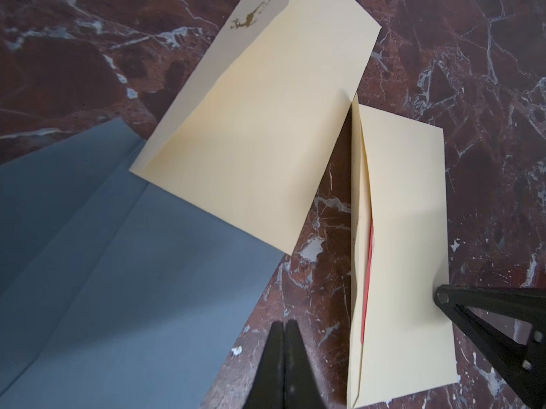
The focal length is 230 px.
> What is the distance between the grey paper at pixel (84, 264) and the cream envelope at pixel (407, 247), measured point to point, in mm? Return JSON.
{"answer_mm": 227}
> The cream envelope at pixel (407, 247) closer than pixel (540, 109)? Return JSON.
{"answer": true}
> Out of the grey paper at pixel (84, 264) and pixel (354, 345), which is closer in? Return JSON.
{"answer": "grey paper at pixel (84, 264)"}
> Which one's further back, pixel (339, 234) or pixel (121, 364)? Return JSON.
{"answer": "pixel (339, 234)"}
> Straight-line distance, pixel (121, 364) to pixel (540, 109), in mm? Return JSON.
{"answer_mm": 529}
> What's the distance from my viewpoint to pixel (255, 154), in mm? Return JSON.
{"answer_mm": 160}
> Any idea how far pixel (41, 34) is from pixel (255, 154), in mm? Return JSON.
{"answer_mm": 128}
